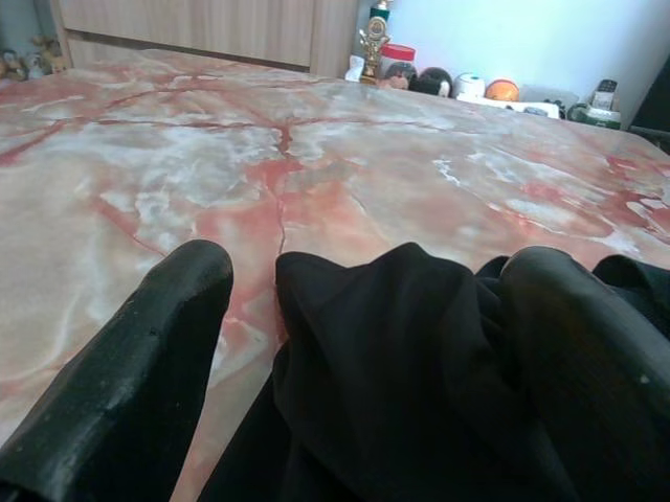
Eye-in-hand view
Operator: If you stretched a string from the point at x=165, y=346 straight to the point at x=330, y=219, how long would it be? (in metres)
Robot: Straight line: 0.217 m.
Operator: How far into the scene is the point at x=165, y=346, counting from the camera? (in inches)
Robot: The camera is 2.5 in from the point at x=165, y=346.
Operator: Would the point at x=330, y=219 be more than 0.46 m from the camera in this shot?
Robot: no
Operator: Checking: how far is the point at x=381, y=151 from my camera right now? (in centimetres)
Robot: It's roughly 40.0 cm from the lens.
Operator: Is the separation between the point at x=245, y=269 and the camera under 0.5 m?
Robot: yes
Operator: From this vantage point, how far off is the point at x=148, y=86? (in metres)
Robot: Roughly 0.499 m.
